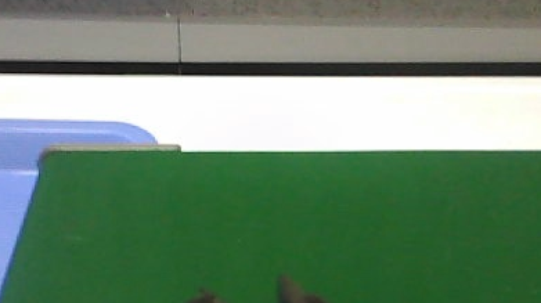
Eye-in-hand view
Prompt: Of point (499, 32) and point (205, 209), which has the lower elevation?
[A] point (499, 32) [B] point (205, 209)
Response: [A]

